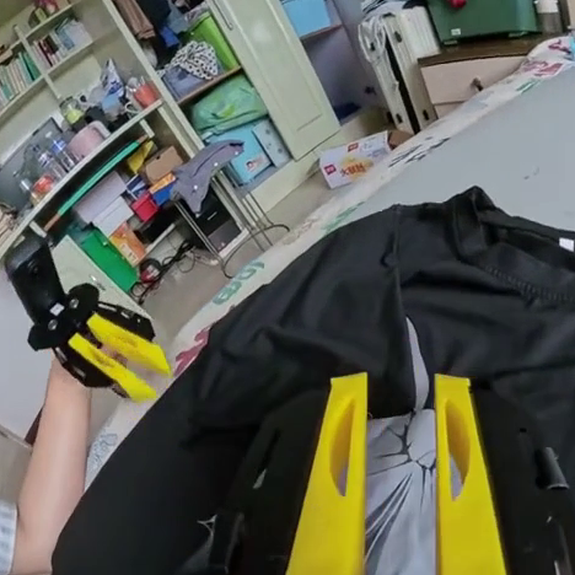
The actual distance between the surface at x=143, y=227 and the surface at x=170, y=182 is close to 0.54m.
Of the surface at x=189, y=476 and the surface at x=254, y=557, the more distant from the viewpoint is the surface at x=189, y=476.
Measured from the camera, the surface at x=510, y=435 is 0.07m away.
